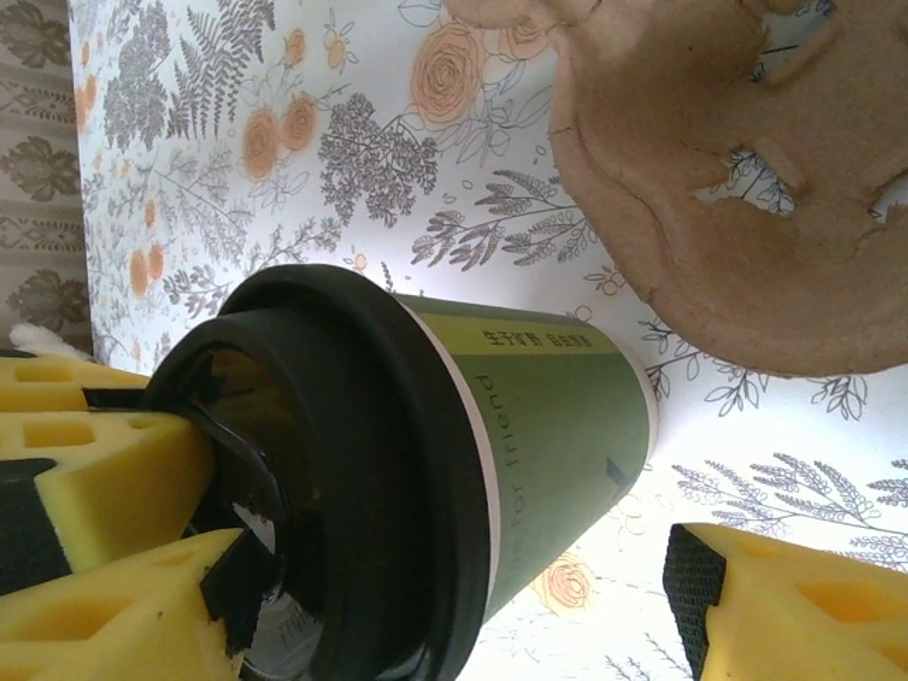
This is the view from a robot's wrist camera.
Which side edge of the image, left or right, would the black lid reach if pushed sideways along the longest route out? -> right
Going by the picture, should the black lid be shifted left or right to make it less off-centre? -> right
